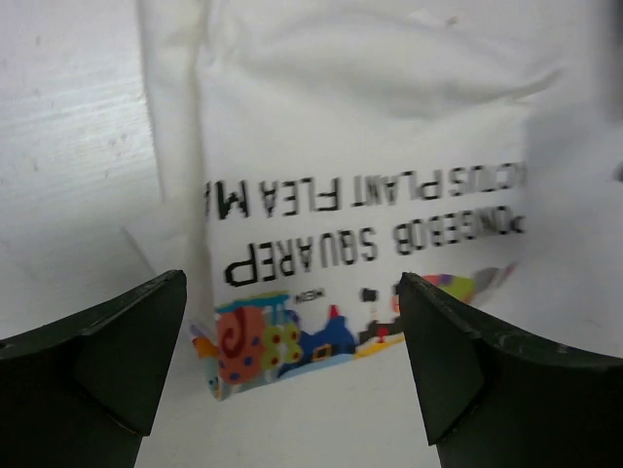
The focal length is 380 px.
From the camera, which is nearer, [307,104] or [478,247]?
[307,104]

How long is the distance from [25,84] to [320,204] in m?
0.177

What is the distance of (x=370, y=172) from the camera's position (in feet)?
0.843

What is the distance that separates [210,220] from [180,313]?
0.070 metres

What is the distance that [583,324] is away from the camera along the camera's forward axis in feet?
1.438

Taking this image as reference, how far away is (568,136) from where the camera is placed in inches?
14.92

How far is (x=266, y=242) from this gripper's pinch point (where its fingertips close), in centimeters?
7.8

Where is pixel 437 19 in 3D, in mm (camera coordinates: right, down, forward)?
(105, -173, 299)

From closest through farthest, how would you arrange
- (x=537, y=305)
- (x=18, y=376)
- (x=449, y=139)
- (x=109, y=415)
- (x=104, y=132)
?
(x=18, y=376), (x=109, y=415), (x=104, y=132), (x=449, y=139), (x=537, y=305)

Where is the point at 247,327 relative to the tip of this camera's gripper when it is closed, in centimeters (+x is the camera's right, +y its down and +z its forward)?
(-2.6, 3.3, 6.3)

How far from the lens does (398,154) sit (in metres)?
0.263

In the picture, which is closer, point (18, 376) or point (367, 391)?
point (18, 376)

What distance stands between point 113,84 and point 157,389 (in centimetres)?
18.0

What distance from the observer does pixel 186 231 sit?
25.0 centimetres

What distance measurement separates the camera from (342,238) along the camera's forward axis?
0.821 ft

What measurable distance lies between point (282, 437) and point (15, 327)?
0.204 metres

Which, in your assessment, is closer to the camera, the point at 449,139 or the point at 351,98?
the point at 351,98

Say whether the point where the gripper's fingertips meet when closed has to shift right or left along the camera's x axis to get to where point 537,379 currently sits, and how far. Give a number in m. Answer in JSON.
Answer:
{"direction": "right", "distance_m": 0.042}

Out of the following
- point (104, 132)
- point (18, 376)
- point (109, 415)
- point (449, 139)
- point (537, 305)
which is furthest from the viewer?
point (537, 305)

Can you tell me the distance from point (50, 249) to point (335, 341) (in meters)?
0.181

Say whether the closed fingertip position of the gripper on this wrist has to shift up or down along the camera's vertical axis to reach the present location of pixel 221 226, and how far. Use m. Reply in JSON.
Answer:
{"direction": "up", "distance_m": 0.023}

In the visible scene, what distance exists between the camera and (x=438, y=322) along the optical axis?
4.09 inches

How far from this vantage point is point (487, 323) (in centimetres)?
9.2

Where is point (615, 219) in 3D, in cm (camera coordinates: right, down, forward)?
(35.6, -2.0, 43.2)

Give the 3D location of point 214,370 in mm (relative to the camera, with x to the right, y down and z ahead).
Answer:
(-53, 79, 227)

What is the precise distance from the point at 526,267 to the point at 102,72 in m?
0.400

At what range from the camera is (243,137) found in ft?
0.708
